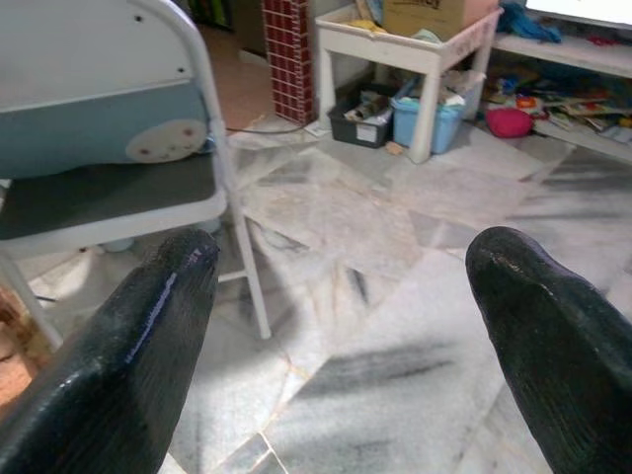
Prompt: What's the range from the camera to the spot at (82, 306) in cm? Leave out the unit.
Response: 99.9

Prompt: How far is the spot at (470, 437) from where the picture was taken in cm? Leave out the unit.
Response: 76.2

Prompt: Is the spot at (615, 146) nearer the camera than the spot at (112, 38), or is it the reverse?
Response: spot at (112, 38)

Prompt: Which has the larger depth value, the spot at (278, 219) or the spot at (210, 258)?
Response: spot at (278, 219)

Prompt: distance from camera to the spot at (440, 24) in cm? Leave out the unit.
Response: 122.3

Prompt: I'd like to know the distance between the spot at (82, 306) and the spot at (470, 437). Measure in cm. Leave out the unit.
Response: 93.2

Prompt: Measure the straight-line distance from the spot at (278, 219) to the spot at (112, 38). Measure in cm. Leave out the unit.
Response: 74.9

